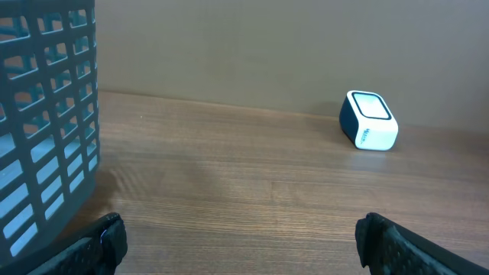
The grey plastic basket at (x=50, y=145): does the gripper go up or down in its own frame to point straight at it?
Down.
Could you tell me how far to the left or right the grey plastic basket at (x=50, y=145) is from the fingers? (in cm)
Left by 17.3 centimetres.
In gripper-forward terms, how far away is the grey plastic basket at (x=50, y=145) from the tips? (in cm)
Approx. 12.1 centimetres.
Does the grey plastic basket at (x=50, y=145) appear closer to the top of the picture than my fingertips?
Yes.
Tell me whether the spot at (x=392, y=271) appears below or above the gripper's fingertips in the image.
Below.
